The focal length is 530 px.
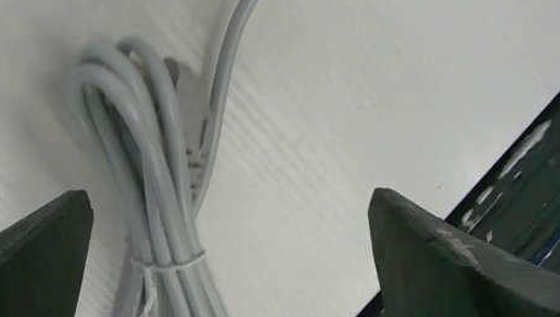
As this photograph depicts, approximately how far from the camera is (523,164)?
1.051 ft

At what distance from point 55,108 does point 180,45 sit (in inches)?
2.36

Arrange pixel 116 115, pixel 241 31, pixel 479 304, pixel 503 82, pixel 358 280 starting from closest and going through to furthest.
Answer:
1. pixel 479 304
2. pixel 116 115
3. pixel 241 31
4. pixel 358 280
5. pixel 503 82

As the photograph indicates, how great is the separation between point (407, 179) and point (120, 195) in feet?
0.495

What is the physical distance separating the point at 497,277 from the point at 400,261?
3.7 centimetres

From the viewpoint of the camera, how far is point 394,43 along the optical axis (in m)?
0.276

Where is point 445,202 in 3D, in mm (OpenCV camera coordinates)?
(91, 24, 302)

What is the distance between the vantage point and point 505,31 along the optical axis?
30.5 centimetres

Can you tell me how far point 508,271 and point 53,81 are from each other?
0.605ft

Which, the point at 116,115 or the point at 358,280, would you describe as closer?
the point at 116,115

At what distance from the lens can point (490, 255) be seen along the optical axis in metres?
0.101

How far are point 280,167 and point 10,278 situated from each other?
173 mm

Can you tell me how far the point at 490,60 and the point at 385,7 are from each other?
74 millimetres

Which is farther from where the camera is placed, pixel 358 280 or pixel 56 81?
pixel 358 280

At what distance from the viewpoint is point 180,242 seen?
20.8 cm

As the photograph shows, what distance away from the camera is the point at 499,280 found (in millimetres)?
88

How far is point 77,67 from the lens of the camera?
7.97 inches

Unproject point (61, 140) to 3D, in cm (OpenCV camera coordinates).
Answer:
(-9.2, -0.8, 21.5)

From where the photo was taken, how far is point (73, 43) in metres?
0.212

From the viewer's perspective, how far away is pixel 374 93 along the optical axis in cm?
27.5

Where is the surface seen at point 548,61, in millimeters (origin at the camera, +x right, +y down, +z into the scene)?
(157, -57, 320)

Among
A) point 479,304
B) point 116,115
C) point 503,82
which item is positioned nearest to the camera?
point 479,304

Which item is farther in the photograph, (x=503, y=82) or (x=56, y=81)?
(x=503, y=82)
